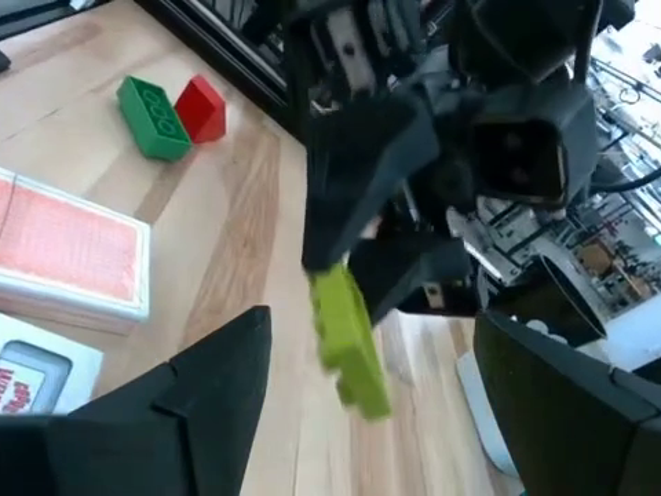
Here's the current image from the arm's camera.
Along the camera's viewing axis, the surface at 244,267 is 333 millimeters out.
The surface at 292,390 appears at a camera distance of 291 millimeters.
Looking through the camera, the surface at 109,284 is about 219 millimeters away.
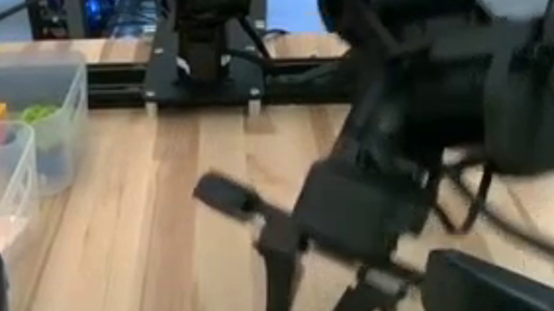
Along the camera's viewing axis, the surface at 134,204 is 530 millimeters out.
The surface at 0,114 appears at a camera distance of 602 millimeters.
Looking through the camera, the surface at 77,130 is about 563 millimeters away.
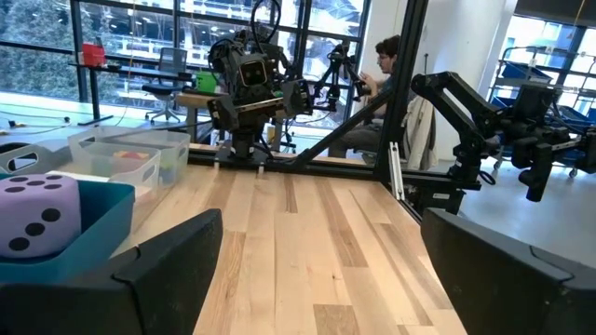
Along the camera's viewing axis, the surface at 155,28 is 3784 millimeters out.
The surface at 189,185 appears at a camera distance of 607 millimeters.
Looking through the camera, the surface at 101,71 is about 3753 millimeters away.
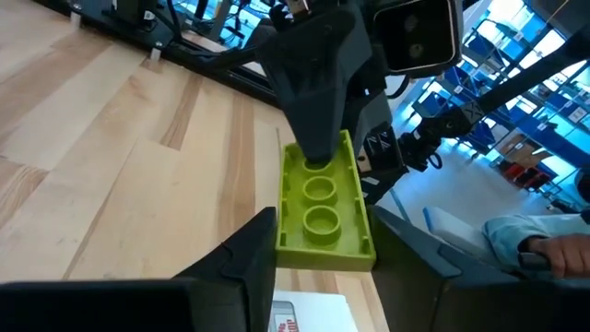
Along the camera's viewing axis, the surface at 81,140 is 271 millimeters out.
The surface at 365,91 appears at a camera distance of 199 millimeters.
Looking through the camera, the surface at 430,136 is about 634 millimeters away.
